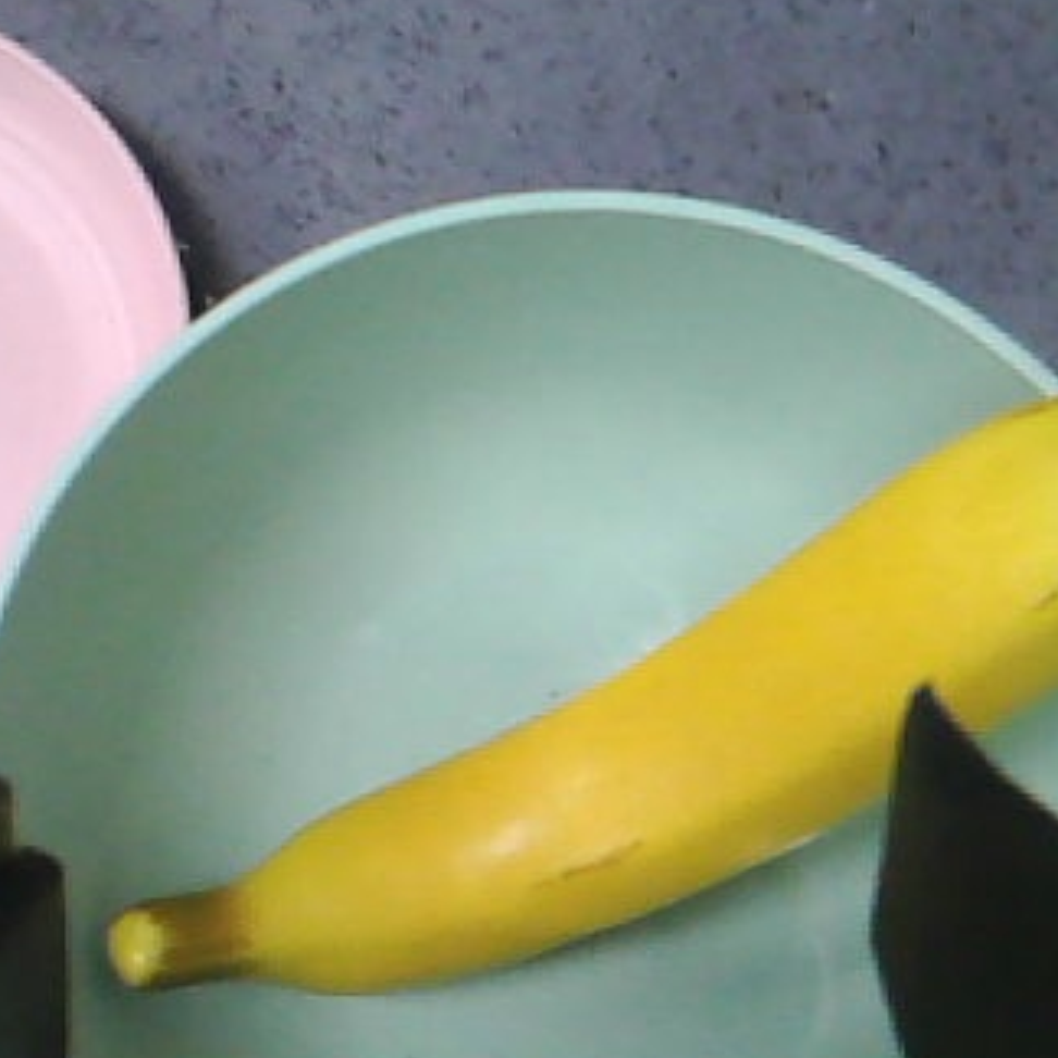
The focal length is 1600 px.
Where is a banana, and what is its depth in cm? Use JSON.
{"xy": [769, 713], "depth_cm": 26.1}
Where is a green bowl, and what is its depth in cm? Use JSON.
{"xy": [439, 484], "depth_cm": 31.9}
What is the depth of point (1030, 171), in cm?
37.5
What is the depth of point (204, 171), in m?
0.39
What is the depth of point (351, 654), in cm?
32.1
